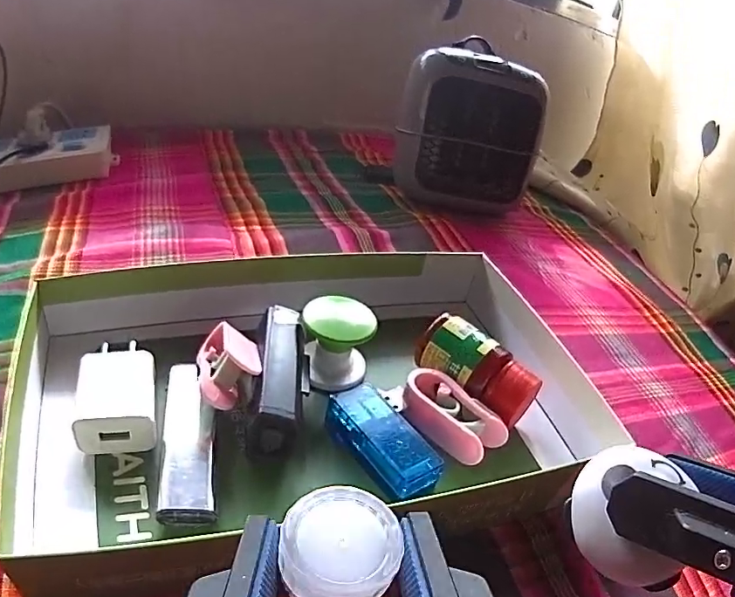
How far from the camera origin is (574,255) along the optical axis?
438 millimetres

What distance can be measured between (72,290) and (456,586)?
0.719 ft

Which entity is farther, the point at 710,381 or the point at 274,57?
the point at 274,57

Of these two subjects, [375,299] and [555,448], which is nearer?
[555,448]

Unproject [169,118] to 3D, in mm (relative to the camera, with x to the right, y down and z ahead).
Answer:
(-201, -196, 518)

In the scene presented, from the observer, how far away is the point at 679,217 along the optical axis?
1.815ft

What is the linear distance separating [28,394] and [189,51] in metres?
0.421

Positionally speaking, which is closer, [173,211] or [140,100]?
[173,211]

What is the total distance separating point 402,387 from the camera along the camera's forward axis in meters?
0.254

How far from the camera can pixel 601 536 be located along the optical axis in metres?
0.132

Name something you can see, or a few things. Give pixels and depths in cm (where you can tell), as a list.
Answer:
- shallow green box (18,428): 16.2 cm
- round clear plastic jar (341,567)
- black stapler (278,380): 20.6 cm
- white charger (114,403): 18.6 cm
- red-capped bottle (479,362): 23.6 cm
- small grey heater (470,131): 41.2 cm

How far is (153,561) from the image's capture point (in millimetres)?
133

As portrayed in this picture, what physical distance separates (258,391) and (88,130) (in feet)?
1.201

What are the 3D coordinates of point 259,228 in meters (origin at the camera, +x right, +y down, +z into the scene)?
(-0.074, -0.050, 0.366)

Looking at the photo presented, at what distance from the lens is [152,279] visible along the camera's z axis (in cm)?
24.2

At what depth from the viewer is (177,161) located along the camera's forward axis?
44.8 centimetres

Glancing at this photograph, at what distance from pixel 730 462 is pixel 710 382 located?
0.079 meters

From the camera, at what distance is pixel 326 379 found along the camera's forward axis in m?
0.243
